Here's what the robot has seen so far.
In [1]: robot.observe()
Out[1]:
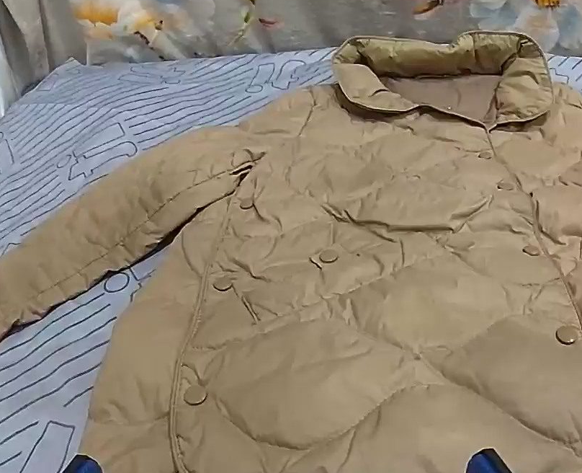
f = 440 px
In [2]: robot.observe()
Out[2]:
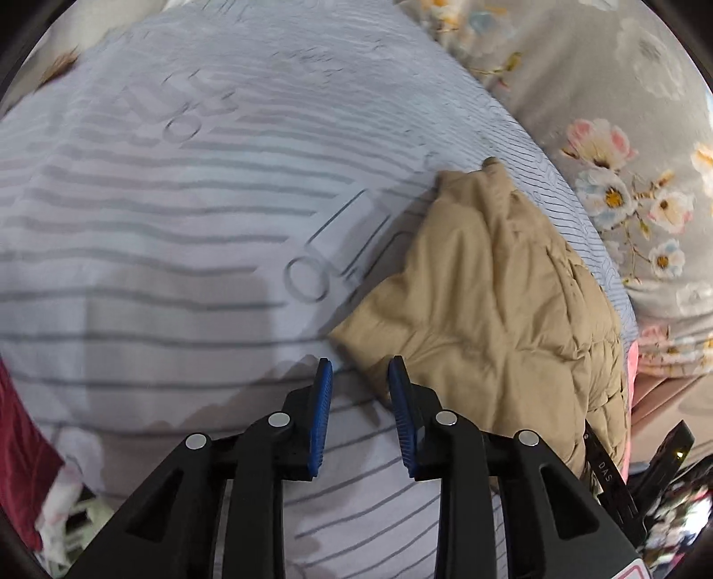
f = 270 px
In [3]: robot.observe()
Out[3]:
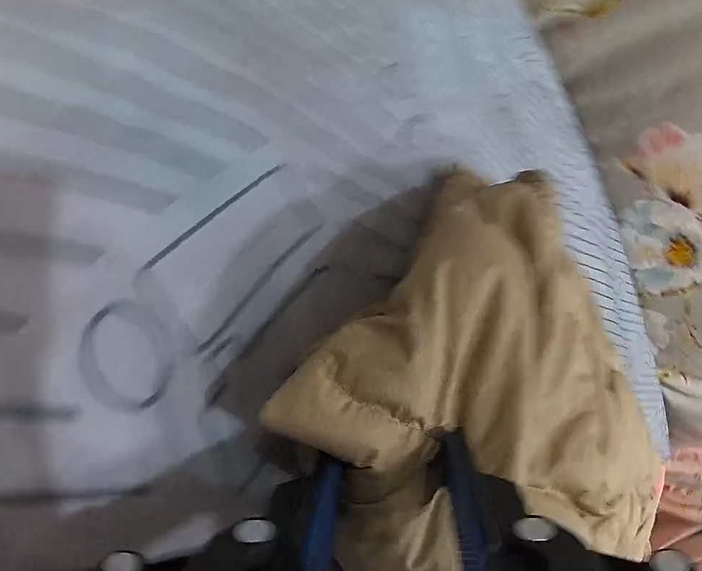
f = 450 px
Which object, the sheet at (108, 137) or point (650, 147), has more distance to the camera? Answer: point (650, 147)
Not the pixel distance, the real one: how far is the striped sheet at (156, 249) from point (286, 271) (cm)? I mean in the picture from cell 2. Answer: 6.7
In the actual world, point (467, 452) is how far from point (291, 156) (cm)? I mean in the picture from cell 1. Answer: 32.4
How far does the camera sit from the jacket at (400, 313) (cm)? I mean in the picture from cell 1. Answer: 24.1
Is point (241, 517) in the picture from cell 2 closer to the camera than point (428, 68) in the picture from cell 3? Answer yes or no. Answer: yes
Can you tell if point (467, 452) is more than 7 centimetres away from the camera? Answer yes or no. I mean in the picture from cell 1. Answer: yes
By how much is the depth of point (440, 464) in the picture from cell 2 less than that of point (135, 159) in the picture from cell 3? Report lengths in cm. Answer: 4.3
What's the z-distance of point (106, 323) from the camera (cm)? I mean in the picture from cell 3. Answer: 9.4
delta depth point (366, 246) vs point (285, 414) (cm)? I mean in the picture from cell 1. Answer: 11.7
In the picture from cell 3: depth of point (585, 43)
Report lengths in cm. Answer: 57.7
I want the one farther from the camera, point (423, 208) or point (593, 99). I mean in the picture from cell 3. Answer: point (593, 99)
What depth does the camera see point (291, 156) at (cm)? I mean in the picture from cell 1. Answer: 43.3
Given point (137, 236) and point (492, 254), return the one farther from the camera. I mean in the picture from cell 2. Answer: point (492, 254)
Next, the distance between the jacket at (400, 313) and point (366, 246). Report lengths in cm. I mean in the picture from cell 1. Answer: 8.8
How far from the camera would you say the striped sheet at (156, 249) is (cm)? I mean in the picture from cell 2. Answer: 10.1
